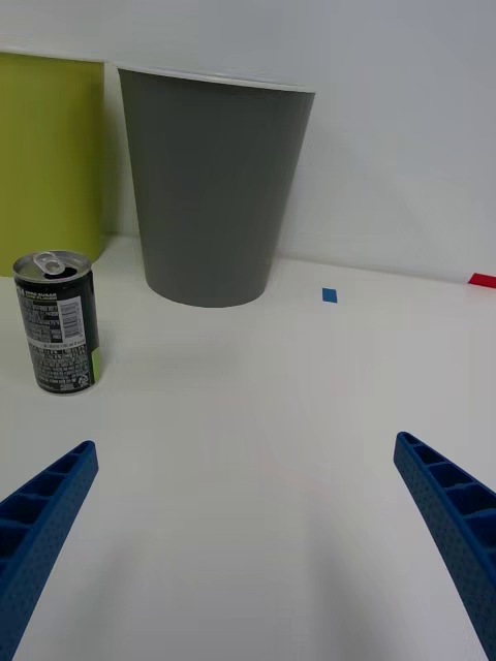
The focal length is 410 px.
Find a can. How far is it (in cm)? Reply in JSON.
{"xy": [56, 321], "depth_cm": 28.4}
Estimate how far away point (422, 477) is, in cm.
12.0
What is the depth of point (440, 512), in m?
0.107
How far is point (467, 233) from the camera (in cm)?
58.1
